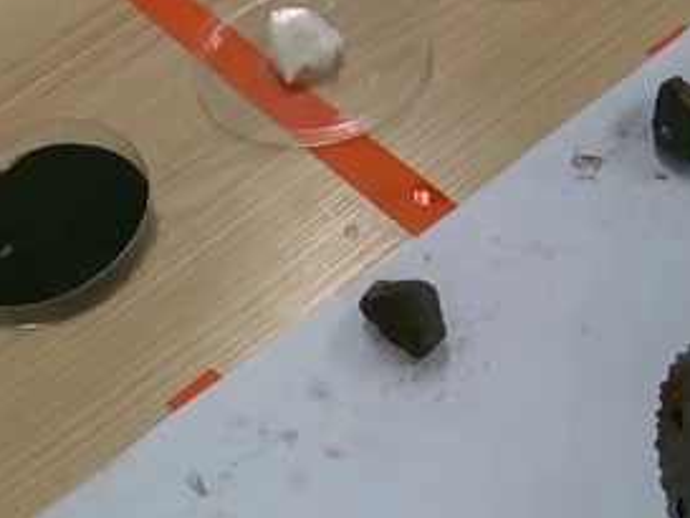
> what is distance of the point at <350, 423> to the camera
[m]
0.307
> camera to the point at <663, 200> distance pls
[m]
0.349
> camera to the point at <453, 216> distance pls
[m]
0.352
